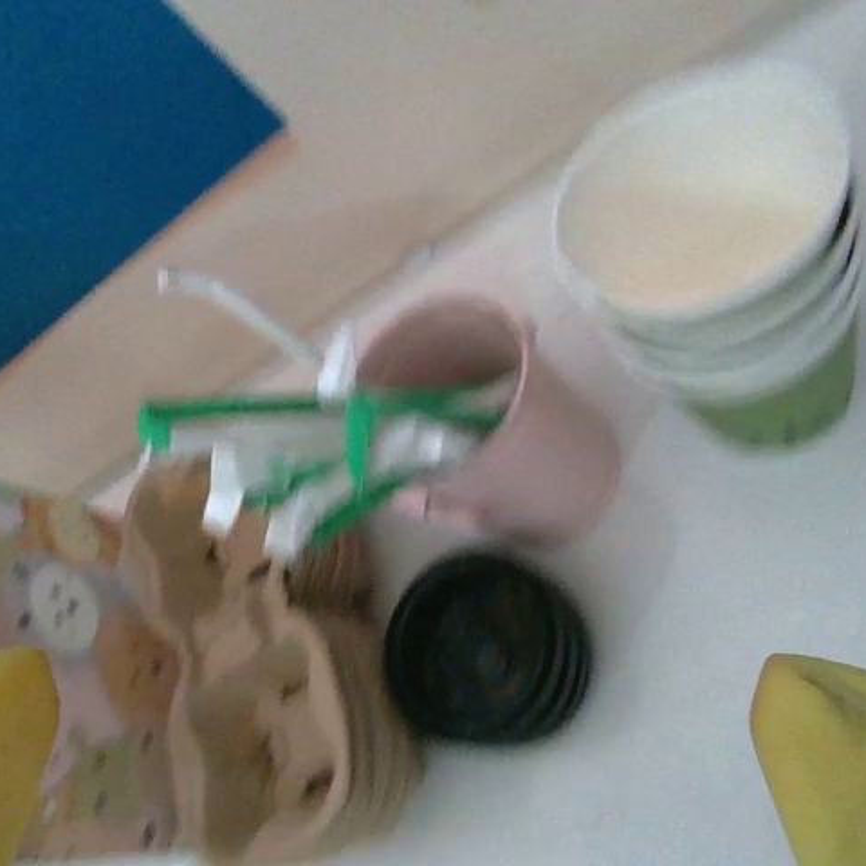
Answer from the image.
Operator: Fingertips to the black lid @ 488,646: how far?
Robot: ~257 mm
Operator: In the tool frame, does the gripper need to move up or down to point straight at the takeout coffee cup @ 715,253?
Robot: Up
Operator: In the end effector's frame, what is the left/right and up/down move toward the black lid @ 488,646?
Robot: Right 41 mm; down 171 mm
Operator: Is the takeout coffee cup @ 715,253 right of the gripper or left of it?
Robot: Right
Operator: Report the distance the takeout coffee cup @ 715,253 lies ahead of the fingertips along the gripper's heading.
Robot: ~157 mm
